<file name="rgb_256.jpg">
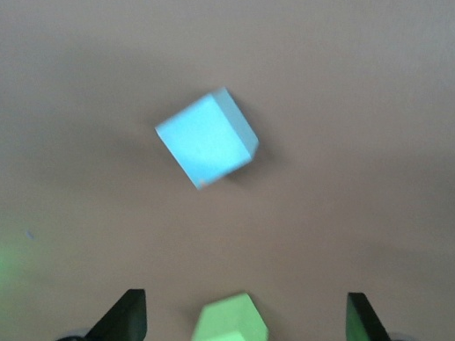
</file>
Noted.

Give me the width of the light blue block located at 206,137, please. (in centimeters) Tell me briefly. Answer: Something like 7.4 cm.
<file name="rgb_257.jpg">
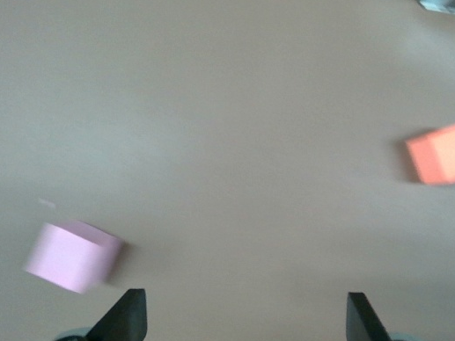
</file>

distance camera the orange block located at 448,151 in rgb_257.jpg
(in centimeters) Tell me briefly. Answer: It's about 42.7 cm away.
